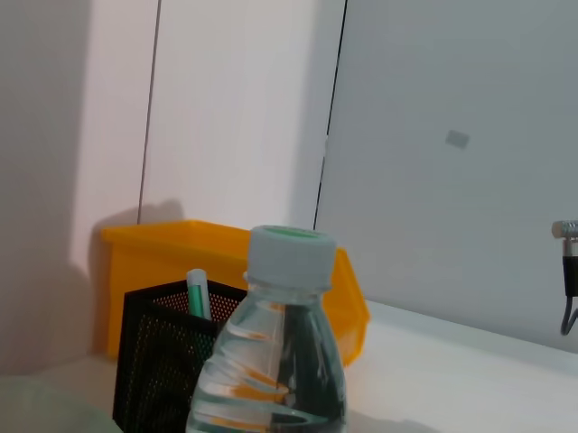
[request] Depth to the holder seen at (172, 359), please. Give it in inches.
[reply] 12.7
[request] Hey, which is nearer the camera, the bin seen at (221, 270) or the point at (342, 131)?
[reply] bin seen at (221, 270)
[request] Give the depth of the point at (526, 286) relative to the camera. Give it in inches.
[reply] 30.9
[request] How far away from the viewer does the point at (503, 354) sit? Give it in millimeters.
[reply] 692
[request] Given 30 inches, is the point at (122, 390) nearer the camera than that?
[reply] yep
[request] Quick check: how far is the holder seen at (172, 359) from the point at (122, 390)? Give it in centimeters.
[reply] 4.6
